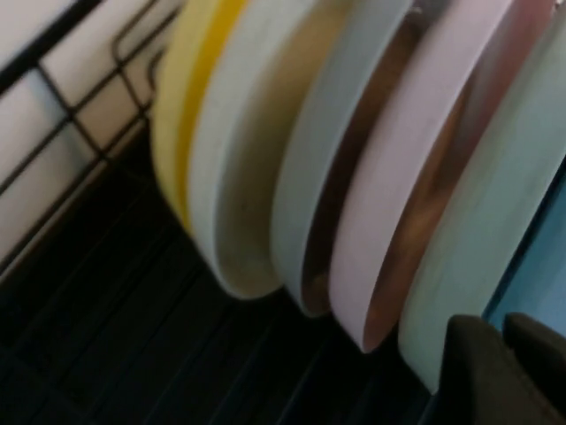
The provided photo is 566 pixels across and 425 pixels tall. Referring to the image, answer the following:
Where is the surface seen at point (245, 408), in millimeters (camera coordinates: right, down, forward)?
(-24, 115, 325)

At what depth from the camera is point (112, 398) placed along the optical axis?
0.331m

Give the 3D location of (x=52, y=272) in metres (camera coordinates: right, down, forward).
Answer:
(-0.160, 0.037, 0.373)

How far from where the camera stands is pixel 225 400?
327 millimetres

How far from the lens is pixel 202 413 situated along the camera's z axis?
32.5 cm

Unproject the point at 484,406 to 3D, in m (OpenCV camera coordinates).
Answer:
(0.029, 0.028, 0.079)

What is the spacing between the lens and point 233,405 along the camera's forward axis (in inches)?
12.83

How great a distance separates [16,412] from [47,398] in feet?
0.064

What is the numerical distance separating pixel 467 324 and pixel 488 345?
11 mm

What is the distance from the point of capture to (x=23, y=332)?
13.90 inches

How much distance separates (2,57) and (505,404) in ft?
1.023

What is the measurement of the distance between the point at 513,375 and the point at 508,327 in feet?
0.074

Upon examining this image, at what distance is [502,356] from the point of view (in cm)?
9.3

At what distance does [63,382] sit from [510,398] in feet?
1.040

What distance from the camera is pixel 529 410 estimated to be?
77mm

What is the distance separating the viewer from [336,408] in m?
0.322

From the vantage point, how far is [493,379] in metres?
0.086
